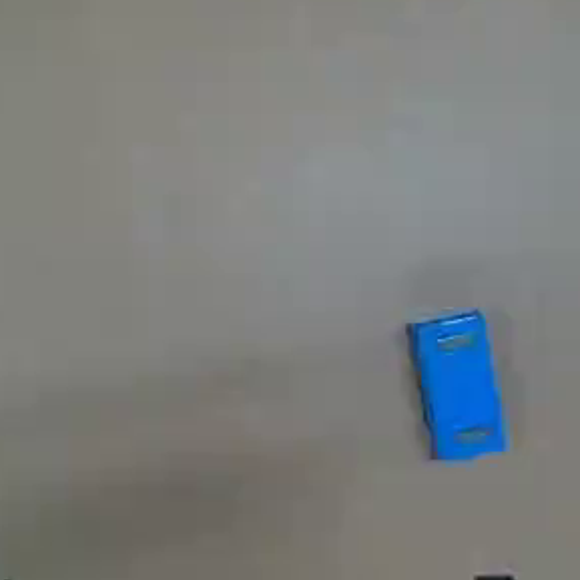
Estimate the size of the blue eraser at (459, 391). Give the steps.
True size ≈ 10.8 cm
Endpoints: (445, 318), (472, 456)
Size in pixels = √((472 − 445)² + (456 − 318)²) = 141 px
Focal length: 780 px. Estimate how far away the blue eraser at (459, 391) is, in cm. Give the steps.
Distance = focal length × true size ÷ size in pixels = 780 × 10.8 ÷ 141 = 59.7 cm
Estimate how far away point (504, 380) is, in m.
0.618
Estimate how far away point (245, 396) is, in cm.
61.7
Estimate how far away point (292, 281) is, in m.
0.612
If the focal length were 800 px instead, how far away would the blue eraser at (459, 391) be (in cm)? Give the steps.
Distance = focal length × true size ÷ size in pixels = 800 × 10.8 ÷ 141 = 61.3 cm
